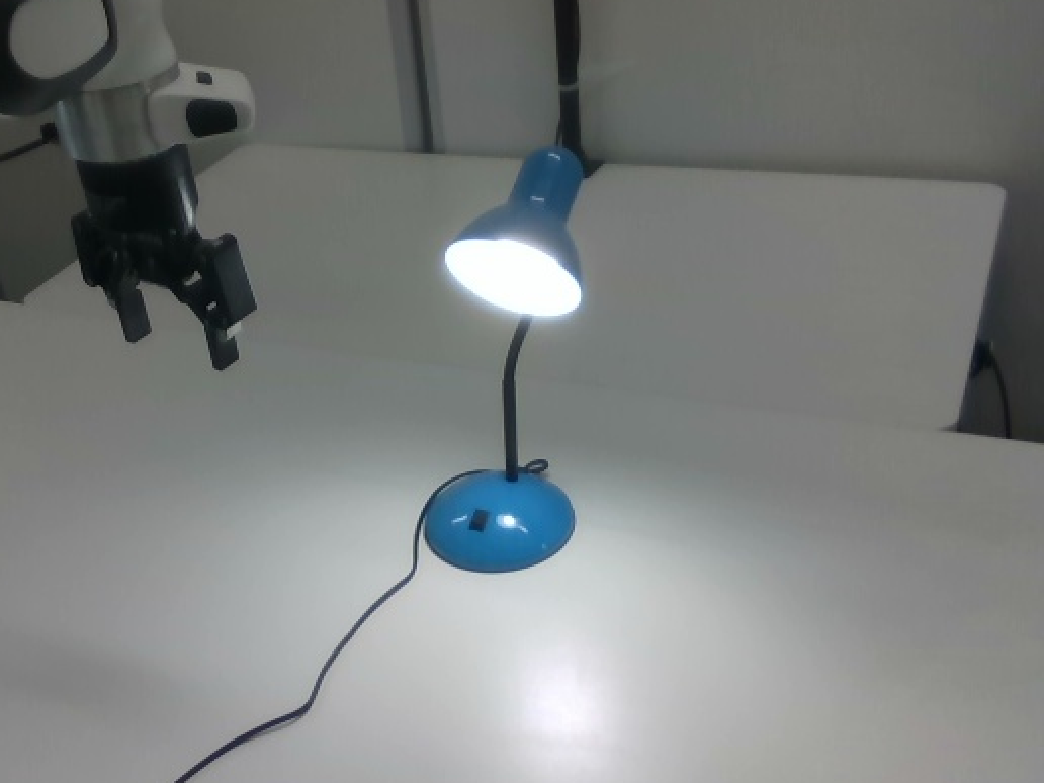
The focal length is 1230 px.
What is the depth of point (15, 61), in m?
0.677
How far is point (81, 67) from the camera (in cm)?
71.1
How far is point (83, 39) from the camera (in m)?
0.707
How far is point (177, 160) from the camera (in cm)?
82.1
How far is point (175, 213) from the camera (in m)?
0.832
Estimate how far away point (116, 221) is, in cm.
82.6
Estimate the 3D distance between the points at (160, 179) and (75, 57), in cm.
12.2
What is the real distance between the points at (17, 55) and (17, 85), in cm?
1.8
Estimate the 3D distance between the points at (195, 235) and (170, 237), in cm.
1.8
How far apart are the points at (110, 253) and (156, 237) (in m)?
0.090
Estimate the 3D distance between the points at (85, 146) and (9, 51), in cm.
12.1
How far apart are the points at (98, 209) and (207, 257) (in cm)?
8.1
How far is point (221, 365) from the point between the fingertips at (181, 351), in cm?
5.1
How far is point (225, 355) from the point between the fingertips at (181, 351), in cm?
5.7
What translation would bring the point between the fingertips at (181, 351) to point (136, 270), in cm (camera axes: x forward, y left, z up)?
-4.0, 2.5, 5.6
